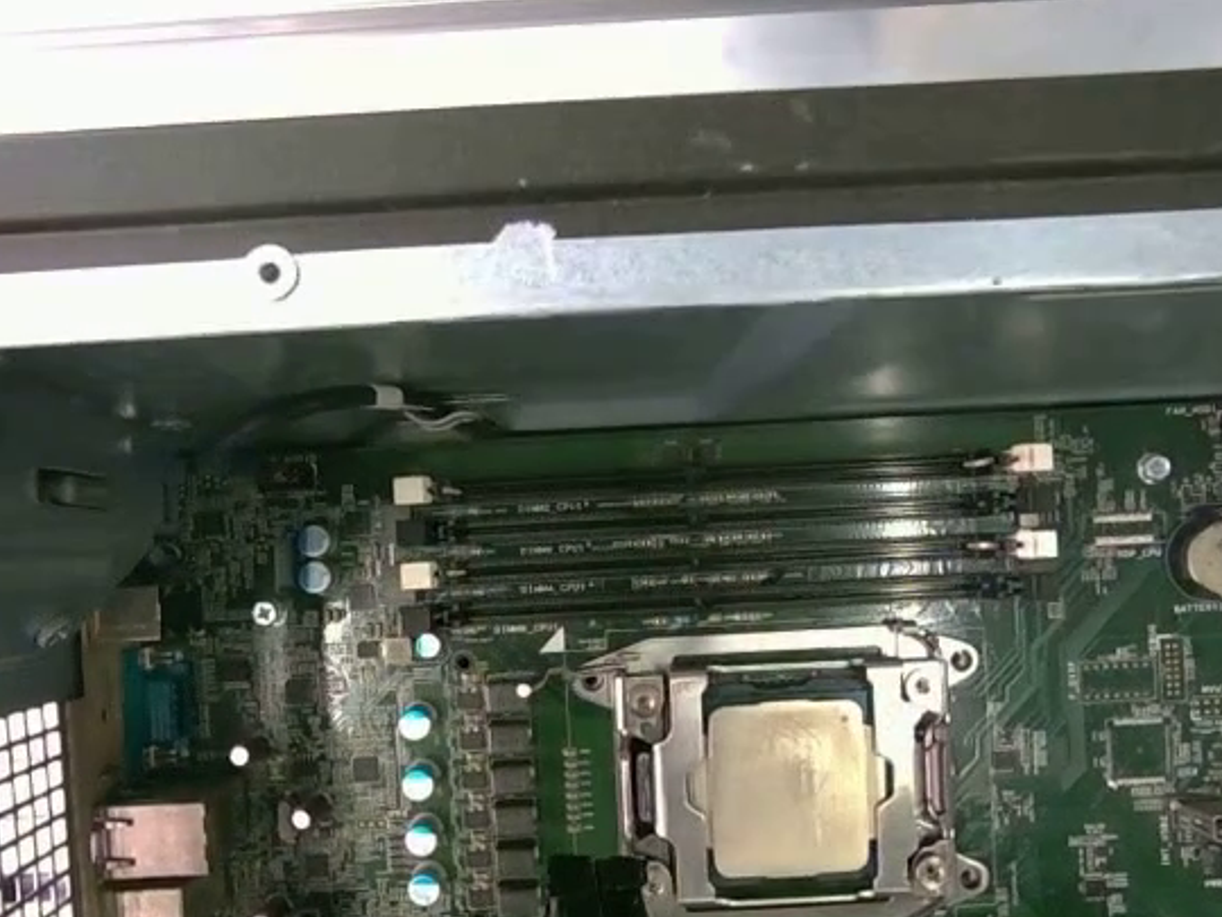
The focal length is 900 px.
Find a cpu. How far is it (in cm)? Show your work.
Pixel: (790, 782)
Endpoints: (785, 701), (792, 877)
Apparent span = sqrt((792 - 785)^2 + (877 - 701)^2) = 176 px
True span: about 4.4 cm
Distance from the camera = focal length * true span / apparent span = 900 * 4.4 / 176 = 22.5 cm
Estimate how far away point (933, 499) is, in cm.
22.5
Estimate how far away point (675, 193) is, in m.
0.079
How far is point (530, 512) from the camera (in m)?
0.227
